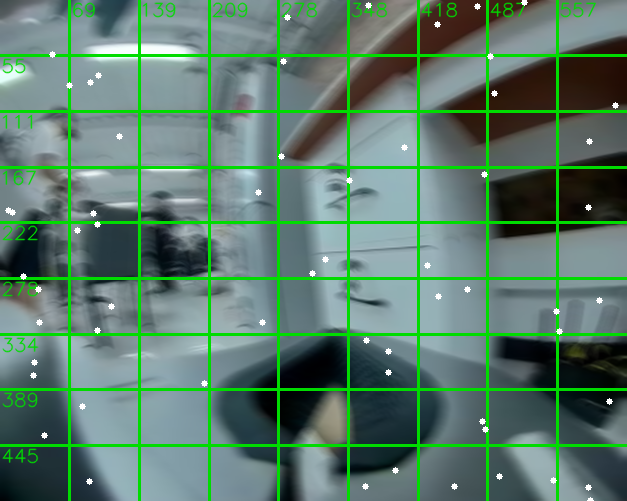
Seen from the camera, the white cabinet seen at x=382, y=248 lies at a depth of 27.8cm.
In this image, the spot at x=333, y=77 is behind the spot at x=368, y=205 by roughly 79.8cm.
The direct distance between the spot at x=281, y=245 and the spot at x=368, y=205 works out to 54.2cm.
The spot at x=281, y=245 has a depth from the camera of 78.2cm.
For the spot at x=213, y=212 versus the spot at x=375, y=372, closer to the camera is the spot at x=375, y=372.
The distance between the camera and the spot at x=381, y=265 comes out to 28.3cm.
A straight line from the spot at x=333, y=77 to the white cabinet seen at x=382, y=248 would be 155.3cm long.
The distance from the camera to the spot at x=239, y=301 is 118.2cm.
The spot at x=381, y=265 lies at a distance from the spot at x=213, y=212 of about 509.1cm.
